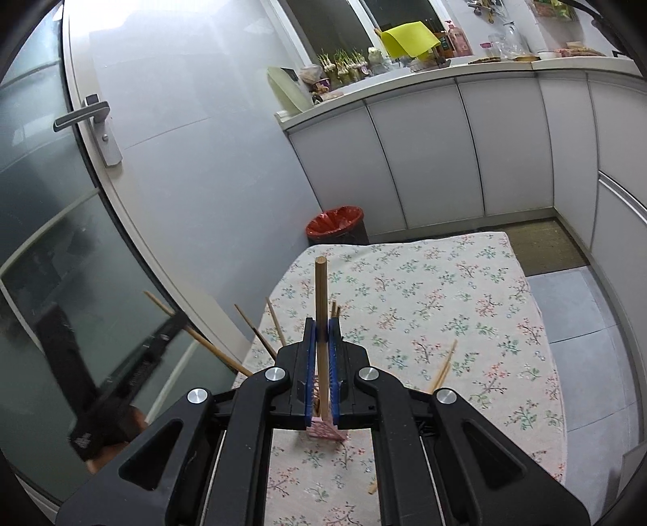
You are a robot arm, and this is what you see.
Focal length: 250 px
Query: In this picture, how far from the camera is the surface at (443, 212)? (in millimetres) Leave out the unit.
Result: 1068
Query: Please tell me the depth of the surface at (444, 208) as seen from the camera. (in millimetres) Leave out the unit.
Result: 1055
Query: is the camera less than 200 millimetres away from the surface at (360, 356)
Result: yes
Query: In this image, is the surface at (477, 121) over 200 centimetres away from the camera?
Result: no
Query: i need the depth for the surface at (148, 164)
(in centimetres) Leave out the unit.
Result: 49.2
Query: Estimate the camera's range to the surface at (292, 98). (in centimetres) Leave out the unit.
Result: 104.2
